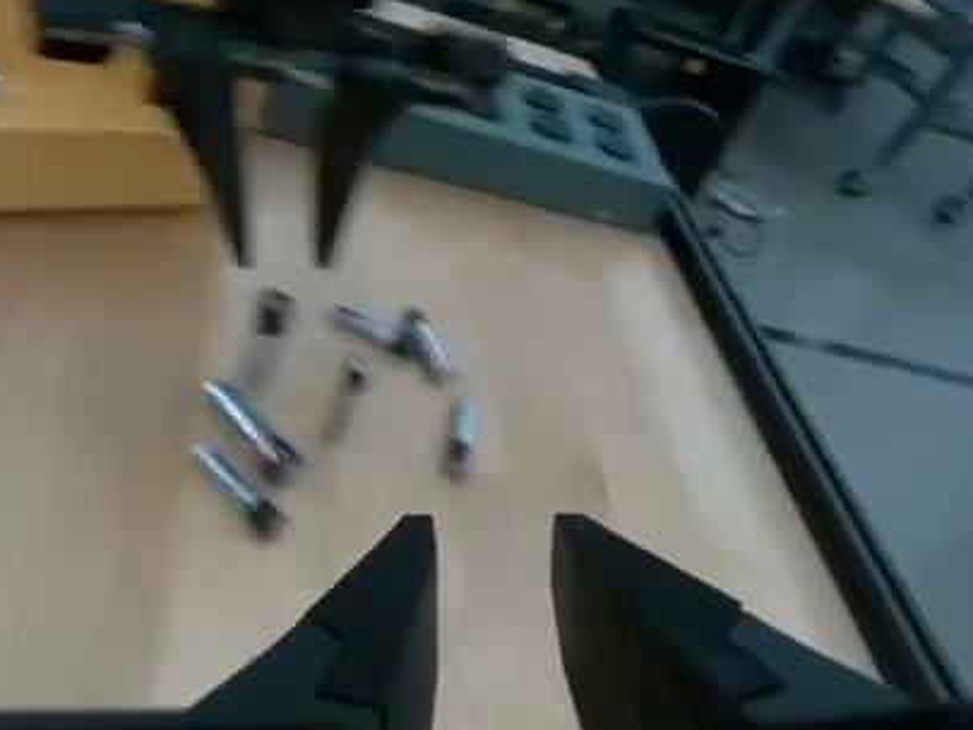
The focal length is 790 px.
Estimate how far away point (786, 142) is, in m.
3.48
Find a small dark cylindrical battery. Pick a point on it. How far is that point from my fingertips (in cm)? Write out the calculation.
Where the fingertips would meet: pixel (489, 542), depth ≈ 10.9 cm
Small dark cylindrical battery: pixel (263, 517), depth ≈ 28.3 cm
Forward = object depth - fingertip depth = 28.3 - 10.9 = 17.4 cm
Right of the fingertips ≈ -6.5 cm
Down from the fingertips ≈ 2.1 cm
Distance = sqrt(forward^2 + right^2 + down^2) = sqrt(17.4^2 + (-6.5)^2 + 2.1^2) = 18.7 cm
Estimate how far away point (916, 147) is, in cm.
370.8
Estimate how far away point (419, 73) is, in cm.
30.7
